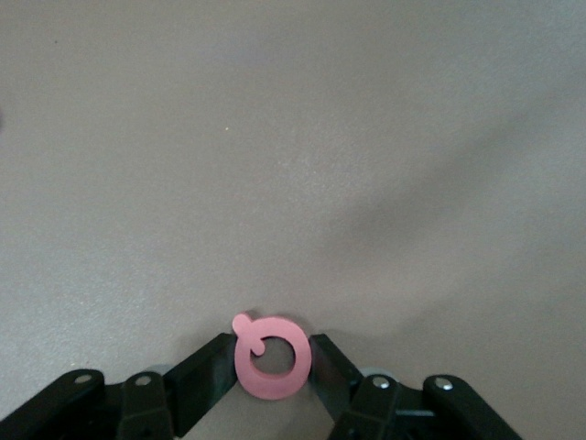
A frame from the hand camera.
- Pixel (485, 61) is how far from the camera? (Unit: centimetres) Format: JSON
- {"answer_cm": 17.2}
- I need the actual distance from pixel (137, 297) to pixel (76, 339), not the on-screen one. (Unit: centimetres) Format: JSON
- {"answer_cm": 3.1}
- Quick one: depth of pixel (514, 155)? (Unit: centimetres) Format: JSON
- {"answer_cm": 16.6}
